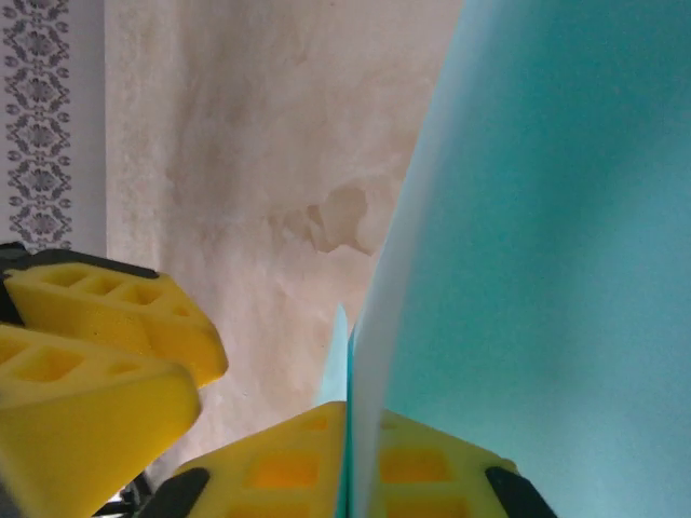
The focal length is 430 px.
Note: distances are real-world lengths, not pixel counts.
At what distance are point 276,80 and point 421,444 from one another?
18.6 centimetres

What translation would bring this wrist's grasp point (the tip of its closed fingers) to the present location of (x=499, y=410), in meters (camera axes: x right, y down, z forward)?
(0.041, 0.005, 0.021)

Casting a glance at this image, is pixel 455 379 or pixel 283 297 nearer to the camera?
pixel 455 379

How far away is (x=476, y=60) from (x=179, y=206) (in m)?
0.266

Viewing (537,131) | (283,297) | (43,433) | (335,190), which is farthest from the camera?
(283,297)

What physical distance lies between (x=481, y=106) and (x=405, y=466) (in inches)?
3.68

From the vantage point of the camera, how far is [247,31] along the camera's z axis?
22.9 cm

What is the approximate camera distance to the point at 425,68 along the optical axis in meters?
0.133

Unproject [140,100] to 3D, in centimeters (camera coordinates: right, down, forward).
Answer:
(-20.0, -15.9, 41.1)

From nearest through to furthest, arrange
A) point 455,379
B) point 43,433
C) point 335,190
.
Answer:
point 43,433, point 455,379, point 335,190

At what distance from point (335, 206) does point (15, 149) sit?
1.959ft

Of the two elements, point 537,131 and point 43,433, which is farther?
point 537,131

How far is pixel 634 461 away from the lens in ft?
0.297

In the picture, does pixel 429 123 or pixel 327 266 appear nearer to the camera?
pixel 429 123

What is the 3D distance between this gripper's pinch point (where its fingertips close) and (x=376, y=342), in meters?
0.060

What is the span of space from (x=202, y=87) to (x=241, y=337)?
168 millimetres

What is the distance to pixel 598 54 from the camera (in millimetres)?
92

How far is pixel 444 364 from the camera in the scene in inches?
5.00

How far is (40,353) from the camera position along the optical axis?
0.093 metres

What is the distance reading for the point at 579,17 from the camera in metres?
0.095

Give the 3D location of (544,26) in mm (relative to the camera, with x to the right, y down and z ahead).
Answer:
(48, -57, 101)

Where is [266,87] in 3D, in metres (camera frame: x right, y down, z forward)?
(-0.040, -0.089, 0.215)

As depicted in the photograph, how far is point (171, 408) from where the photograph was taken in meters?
0.096

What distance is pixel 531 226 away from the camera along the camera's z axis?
0.106 meters

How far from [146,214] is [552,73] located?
388 mm

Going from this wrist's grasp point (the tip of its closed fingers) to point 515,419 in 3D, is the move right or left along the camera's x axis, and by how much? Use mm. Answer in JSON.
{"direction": "right", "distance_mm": 44}

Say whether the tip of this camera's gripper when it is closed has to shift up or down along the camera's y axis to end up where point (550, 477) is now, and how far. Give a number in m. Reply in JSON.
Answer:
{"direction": "down", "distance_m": 0.018}
